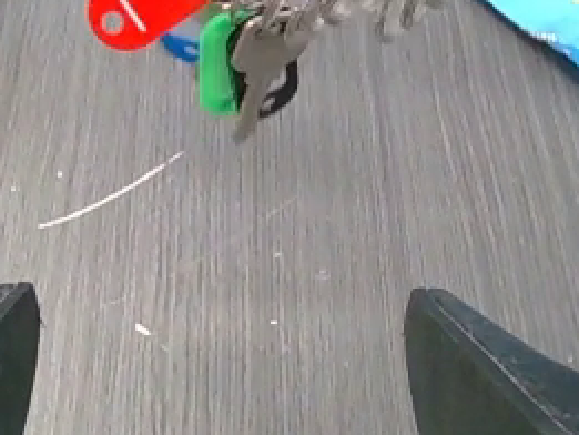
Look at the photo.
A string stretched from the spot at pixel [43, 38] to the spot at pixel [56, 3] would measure 3 centimetres.
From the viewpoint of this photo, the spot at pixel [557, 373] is 10 centimetres away.
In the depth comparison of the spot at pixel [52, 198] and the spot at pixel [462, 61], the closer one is the spot at pixel [52, 198].
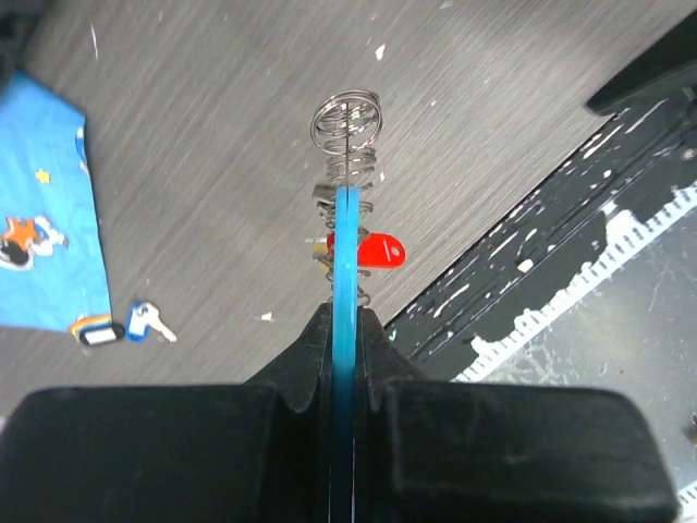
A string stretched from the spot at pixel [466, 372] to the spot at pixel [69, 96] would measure 48 centimetres.
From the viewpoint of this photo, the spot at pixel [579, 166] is 40 centimetres away.
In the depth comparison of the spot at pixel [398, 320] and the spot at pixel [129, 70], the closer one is the spot at pixel [129, 70].
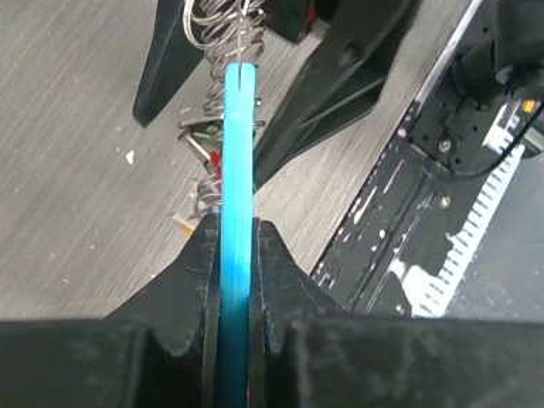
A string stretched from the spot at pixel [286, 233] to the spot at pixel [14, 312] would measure 24 centimetres.
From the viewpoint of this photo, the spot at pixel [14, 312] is 44 centimetres away.
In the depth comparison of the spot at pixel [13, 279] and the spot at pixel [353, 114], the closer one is the spot at pixel [353, 114].
